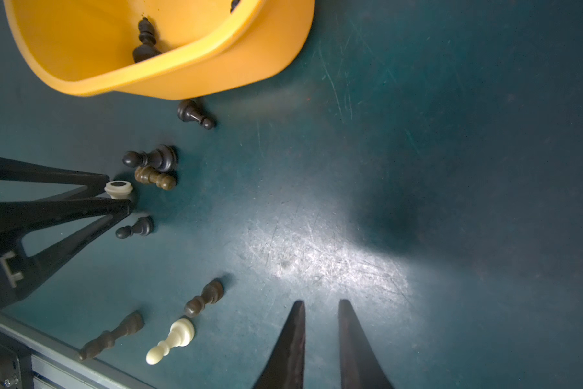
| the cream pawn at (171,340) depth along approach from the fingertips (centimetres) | 4.9 |
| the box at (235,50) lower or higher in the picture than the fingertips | higher |
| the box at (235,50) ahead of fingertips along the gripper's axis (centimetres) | 5.0 |
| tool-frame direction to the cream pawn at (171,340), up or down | down |
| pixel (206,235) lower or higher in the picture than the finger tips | higher |
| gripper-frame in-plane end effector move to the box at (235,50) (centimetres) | left 3.6 / up 9.7 |
